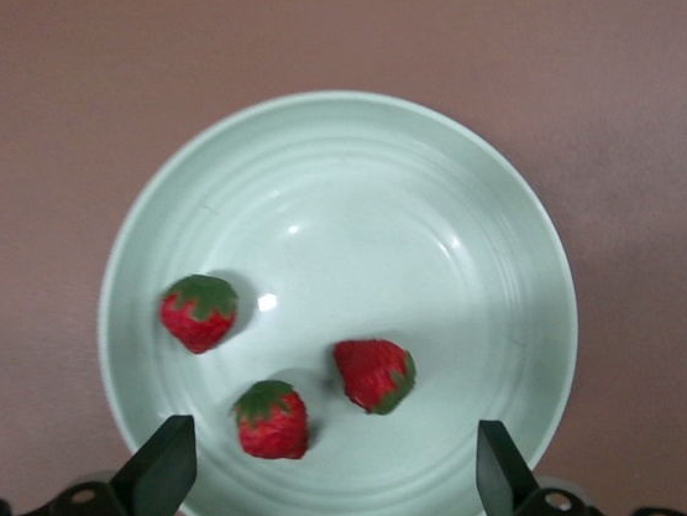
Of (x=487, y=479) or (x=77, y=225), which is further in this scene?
(x=77, y=225)

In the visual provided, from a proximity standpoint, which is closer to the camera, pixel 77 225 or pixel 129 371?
pixel 129 371

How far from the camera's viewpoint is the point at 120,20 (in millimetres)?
231

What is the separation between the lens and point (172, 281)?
0.220 metres

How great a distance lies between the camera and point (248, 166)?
0.215m

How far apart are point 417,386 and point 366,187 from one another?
0.095 meters

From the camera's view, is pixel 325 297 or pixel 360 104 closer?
pixel 360 104

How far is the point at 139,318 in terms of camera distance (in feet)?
0.702

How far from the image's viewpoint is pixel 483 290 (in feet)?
0.708

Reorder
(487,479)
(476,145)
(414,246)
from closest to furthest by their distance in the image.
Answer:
(487,479) < (476,145) < (414,246)

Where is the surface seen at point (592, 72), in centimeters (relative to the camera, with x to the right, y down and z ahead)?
(11.8, -8.8, 22.1)

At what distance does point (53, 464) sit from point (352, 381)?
0.151 metres

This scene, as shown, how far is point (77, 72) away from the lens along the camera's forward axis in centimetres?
23.2

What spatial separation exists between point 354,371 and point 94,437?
131mm

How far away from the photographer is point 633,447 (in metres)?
0.219

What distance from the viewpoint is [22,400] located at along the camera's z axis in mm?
231

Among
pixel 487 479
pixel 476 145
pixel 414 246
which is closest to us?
pixel 487 479

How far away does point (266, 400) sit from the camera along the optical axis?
19.9 cm

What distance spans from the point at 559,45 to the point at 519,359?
0.487 ft

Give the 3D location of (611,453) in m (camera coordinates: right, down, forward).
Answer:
(0.128, 0.093, 0.219)

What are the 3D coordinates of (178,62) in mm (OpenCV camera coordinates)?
(-77, -92, 230)

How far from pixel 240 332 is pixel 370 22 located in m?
0.157

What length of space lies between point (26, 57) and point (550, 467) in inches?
12.39
